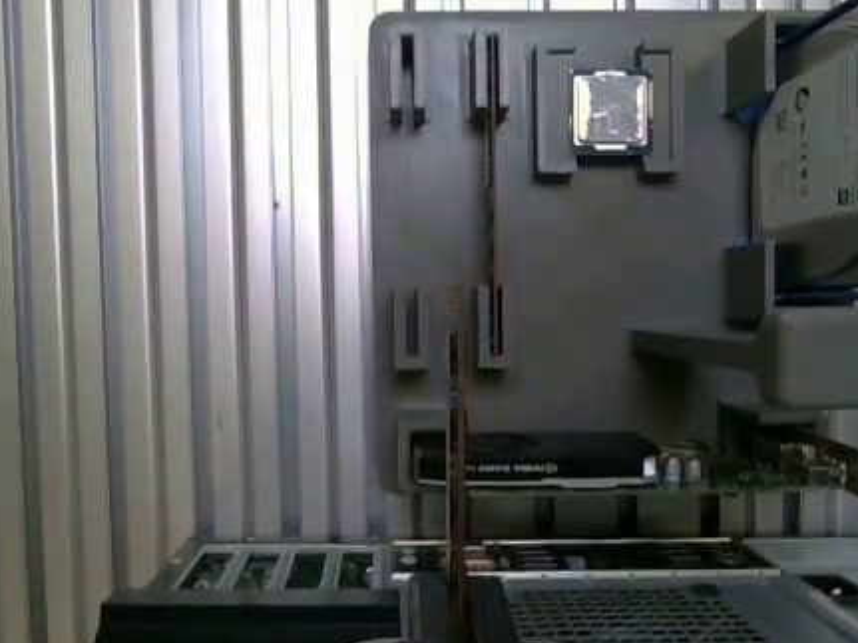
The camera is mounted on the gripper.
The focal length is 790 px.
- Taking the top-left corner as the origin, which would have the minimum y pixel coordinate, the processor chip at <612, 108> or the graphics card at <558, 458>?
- the processor chip
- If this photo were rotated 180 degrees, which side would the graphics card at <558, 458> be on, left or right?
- left
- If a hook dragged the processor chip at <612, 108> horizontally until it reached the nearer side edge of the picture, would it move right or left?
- right
